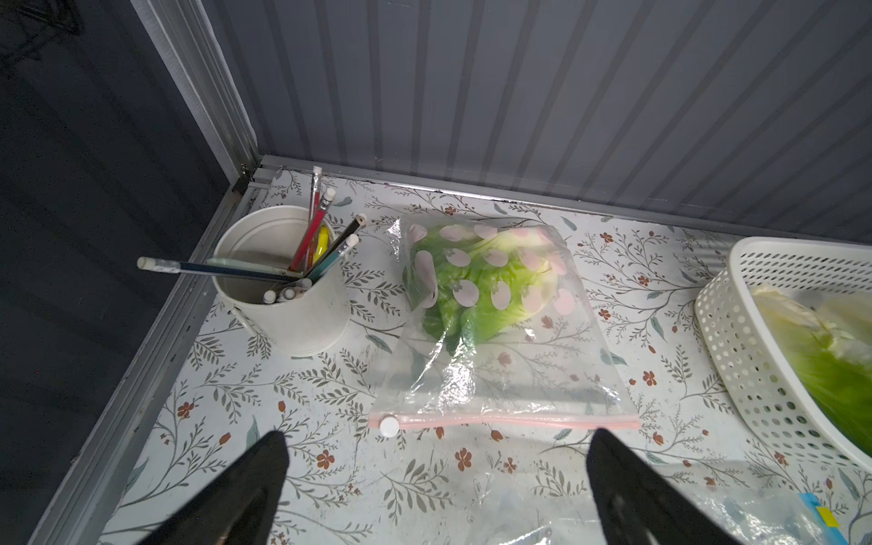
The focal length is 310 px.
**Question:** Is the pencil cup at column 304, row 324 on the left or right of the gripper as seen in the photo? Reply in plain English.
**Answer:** To bring the tool in line with the pencil cup at column 304, row 324, nudge it left.

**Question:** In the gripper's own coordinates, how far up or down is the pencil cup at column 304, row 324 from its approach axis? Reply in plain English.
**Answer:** The gripper's vertical error to the pencil cup at column 304, row 324, expressed in its own frame, is 0.068 m down.

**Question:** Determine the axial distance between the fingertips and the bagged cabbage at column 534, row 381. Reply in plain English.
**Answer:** The gripper's remaining advance to be level with the bagged cabbage at column 534, row 381 is 0.187 m.

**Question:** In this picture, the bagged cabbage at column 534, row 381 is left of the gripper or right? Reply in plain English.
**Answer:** With respect to the fingers, the bagged cabbage at column 534, row 381 is located on the right.

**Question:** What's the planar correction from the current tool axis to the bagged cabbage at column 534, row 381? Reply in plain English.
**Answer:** Aligning the claw with the bagged cabbage at column 534, row 381 in the gripper's frame takes 0.109 m right and 0.165 m down.

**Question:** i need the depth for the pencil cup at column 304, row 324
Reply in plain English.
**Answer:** The image puts the pencil cup at column 304, row 324 at a depth of 0.262 m.

